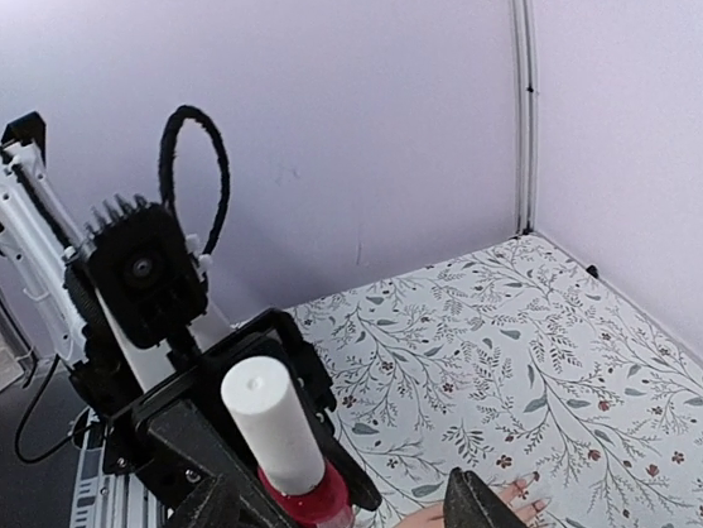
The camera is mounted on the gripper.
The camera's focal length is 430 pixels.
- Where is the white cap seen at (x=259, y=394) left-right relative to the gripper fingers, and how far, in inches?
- Left by 0.6 in.
